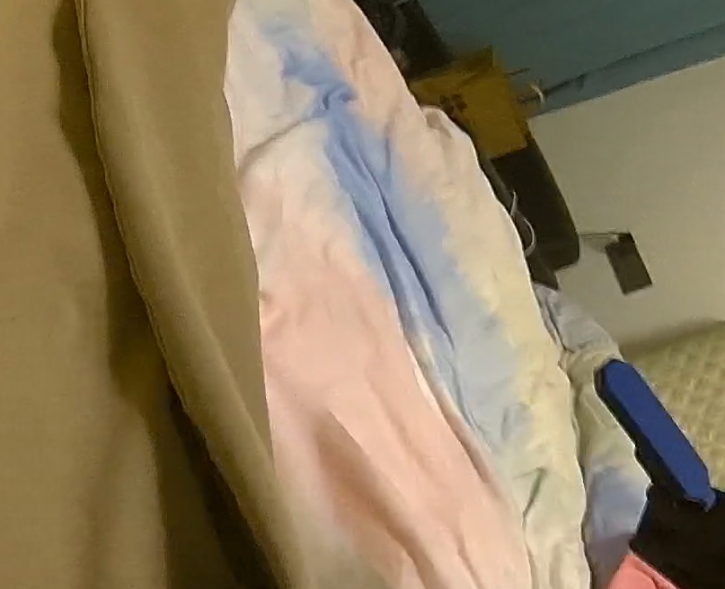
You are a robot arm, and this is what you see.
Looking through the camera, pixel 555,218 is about 1.788 meters away.
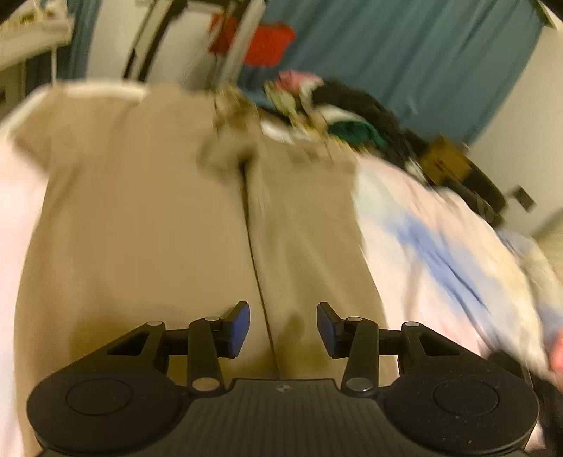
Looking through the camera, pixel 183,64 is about 1.148 meters away.
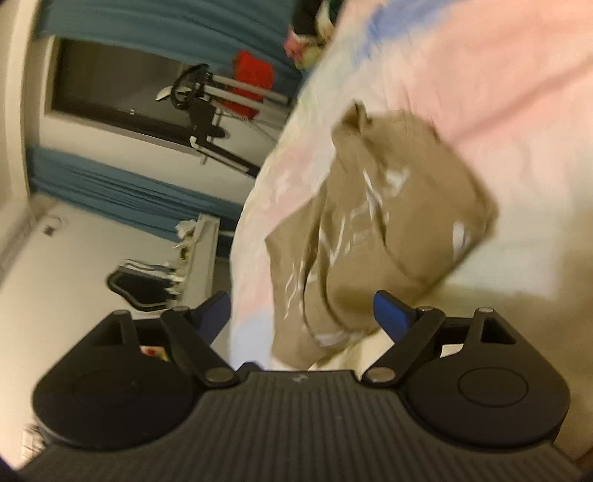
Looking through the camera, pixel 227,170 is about 2.015 meters away.
